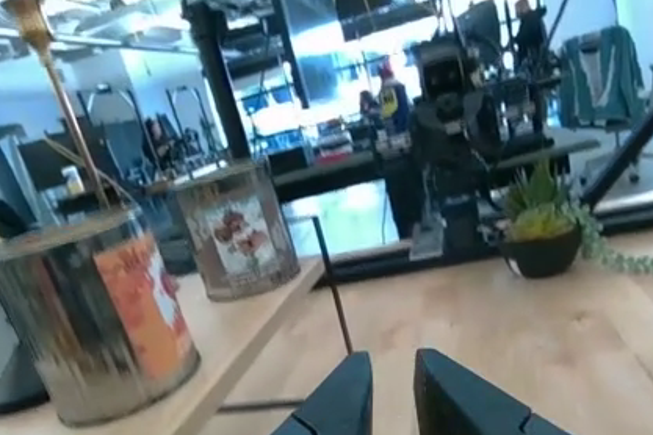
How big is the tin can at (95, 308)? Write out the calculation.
True size ~ 8.9 cm
Opposite edges: (58, 228), (141, 407)
Size in pixels = sqrt((141 - 58)**2 + (407 - 228)**2) = 197 px
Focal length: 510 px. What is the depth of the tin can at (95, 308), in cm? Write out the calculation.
Depth = focal length * true size / size in pixels = 510 * 8.9 / 197 = 23.0 cm
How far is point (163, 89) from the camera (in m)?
4.764
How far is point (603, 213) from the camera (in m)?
0.733
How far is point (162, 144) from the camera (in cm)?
481.5
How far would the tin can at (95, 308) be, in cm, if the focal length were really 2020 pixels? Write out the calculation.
Depth = focal length * true size / size in pixels = 2020 * 8.9 / 197 = 91.3 cm
